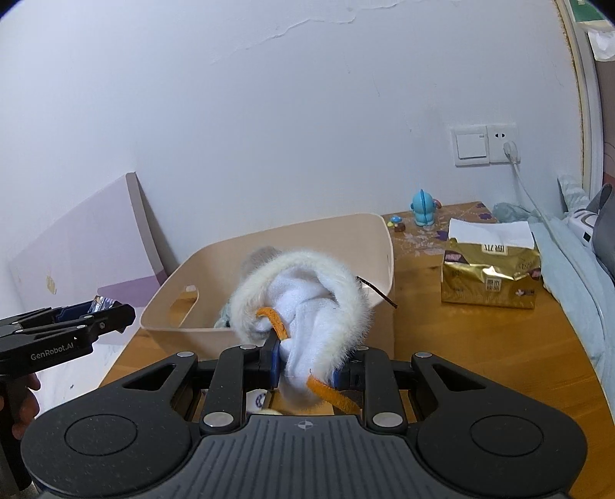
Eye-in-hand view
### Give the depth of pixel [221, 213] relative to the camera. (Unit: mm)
Looking through the camera, pixel [221, 213] is about 704 mm away.

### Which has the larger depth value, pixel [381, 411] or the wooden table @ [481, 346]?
In this photo, of pixel [381, 411] and the wooden table @ [481, 346], the more distant one is the wooden table @ [481, 346].

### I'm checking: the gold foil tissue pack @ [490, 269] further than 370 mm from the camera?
no

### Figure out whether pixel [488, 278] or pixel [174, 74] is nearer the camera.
Of pixel [174, 74] and pixel [488, 278], the one in front from the camera's view is pixel [488, 278].

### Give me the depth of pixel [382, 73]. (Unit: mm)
In camera coordinates, pixel [382, 73] has a depth of 461 mm.

